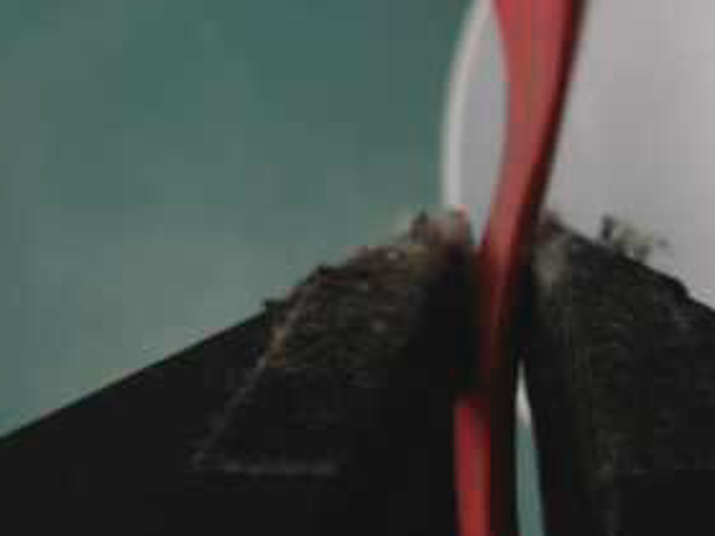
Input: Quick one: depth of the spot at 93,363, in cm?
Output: 43.3 centimetres
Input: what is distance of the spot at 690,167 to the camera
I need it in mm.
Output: 332 millimetres
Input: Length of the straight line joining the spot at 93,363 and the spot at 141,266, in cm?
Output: 2.8 centimetres
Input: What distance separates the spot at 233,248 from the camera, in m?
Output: 0.413 metres
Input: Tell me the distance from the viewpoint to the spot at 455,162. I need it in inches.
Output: 12.1 inches
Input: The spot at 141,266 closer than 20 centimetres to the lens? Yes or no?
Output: no
